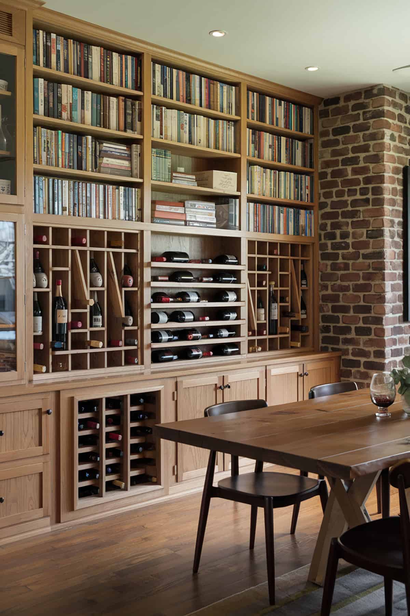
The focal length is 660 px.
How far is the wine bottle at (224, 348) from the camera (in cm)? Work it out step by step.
Opposite edges: (211, 350), (239, 348)
True size ≈ 22.2 cm
Apparent size = √((239 − 211)² + (350 − 348)²) = 28 px
Depth = focal length × true size / apparent size = 660 × 22.2 / 28 = 523.3 cm
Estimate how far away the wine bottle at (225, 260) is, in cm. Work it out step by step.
Opposite edges: (213, 259), (238, 260)
True size ≈ 20.2 cm
Apparent size = √((238 − 213)² + (260 − 259)²) = 25 px
Depth = focal length × true size / apparent size = 660 × 20.2 / 25 = 533.3 cm
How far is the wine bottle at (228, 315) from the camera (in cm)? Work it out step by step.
Opposite edges: (216, 315), (237, 315)
True size ≈ 17.4 cm
Apparent size = 237 − 216 = 21 px
Depth = focal length × true size / apparent size = 660 × 17.4 / 21 = 546.9 cm
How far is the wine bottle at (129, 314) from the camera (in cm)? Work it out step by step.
Opposite edges: (128, 301), (126, 326)
True size ≈ 17.9 cm
Apparent size = √((128 − 126)² + (326 − 301)²) = 25 px
Depth = focal length × true size / apparent size = 660 × 17.9 / 25 = 472.6 cm
